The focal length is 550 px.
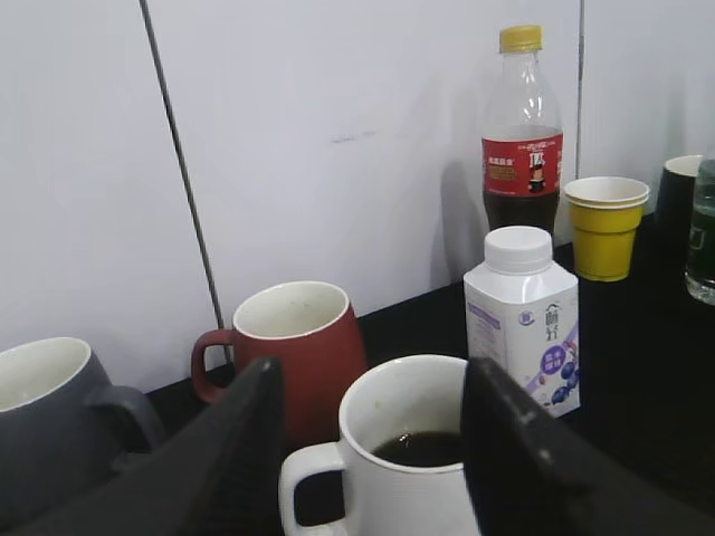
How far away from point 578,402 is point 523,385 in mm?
55

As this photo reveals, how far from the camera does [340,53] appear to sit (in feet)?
1.428

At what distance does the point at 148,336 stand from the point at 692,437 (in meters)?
0.374

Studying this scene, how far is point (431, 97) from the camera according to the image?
48.6 centimetres

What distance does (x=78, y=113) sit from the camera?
361 mm

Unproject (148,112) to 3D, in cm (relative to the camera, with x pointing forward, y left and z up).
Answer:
(38.0, 14.4, 9.4)

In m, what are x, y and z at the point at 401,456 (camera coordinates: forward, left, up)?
(0.285, -0.023, -0.107)

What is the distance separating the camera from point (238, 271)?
0.442 meters

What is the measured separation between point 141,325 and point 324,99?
0.737 ft

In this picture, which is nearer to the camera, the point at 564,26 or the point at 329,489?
the point at 329,489

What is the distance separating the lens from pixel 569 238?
61.8 cm

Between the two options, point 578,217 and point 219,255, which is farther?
point 578,217

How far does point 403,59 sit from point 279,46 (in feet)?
0.362

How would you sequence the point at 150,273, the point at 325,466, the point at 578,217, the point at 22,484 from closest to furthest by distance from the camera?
the point at 325,466 → the point at 22,484 → the point at 150,273 → the point at 578,217

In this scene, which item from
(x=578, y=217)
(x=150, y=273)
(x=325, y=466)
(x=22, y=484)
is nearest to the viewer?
(x=325, y=466)

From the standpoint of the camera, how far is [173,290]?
42.1cm

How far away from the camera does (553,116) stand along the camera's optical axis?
1.408 feet

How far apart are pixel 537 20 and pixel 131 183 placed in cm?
39.4

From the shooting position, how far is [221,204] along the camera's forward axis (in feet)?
1.383

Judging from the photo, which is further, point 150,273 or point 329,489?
point 150,273

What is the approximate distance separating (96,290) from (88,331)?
31mm

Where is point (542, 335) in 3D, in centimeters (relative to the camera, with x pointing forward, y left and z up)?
(33.3, -11.1, -5.2)

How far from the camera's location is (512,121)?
42.8 cm
